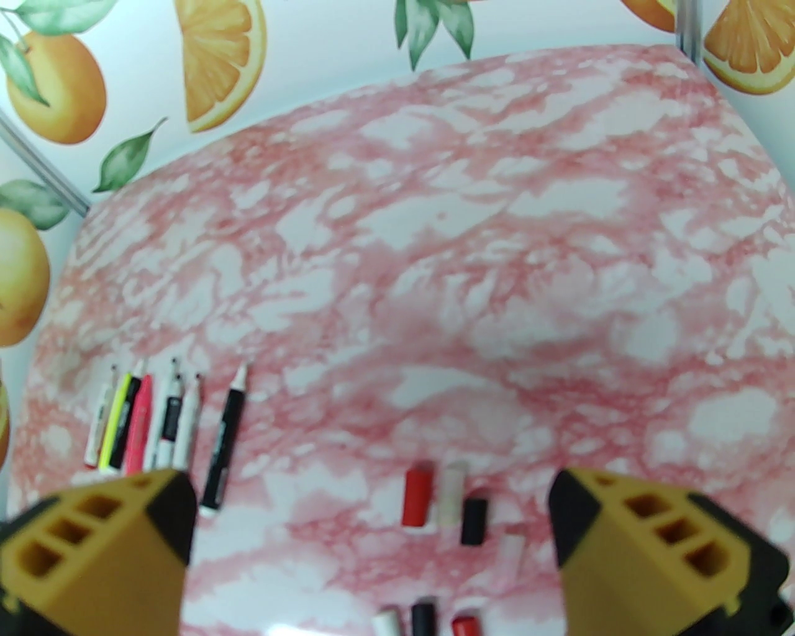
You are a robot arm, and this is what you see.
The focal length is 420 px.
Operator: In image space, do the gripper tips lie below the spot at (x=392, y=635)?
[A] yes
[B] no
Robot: B
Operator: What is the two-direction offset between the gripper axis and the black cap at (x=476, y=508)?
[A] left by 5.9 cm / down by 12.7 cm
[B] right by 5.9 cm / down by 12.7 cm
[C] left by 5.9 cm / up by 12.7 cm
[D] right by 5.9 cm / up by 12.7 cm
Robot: B
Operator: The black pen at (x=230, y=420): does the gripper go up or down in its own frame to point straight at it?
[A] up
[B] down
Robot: B
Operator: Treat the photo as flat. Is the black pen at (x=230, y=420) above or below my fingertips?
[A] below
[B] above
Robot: B
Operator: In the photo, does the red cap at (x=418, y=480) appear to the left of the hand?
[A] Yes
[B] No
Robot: B
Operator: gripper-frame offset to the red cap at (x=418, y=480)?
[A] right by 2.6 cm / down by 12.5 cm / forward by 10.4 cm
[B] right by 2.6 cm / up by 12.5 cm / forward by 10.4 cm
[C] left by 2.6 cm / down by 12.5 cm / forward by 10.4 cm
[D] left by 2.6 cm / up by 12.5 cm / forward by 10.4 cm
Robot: A
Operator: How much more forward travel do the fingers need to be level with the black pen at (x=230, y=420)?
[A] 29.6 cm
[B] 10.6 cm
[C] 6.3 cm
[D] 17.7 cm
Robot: D
